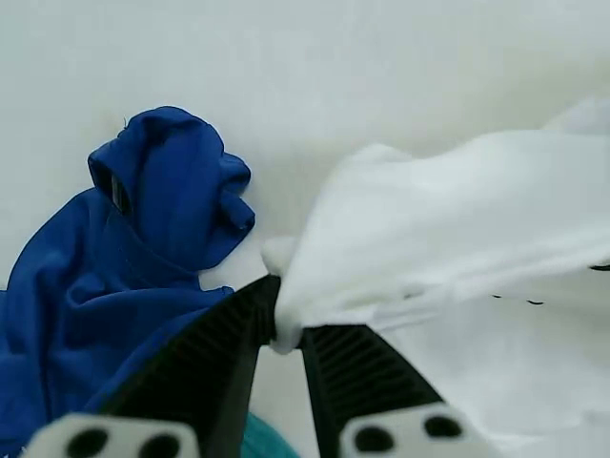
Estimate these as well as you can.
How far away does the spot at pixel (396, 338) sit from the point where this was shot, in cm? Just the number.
24
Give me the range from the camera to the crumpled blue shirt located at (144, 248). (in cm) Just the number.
24
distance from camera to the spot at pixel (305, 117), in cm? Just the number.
25
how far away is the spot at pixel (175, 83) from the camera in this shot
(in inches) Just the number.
11
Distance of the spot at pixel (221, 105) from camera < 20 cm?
no
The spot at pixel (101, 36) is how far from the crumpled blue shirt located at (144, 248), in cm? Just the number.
15
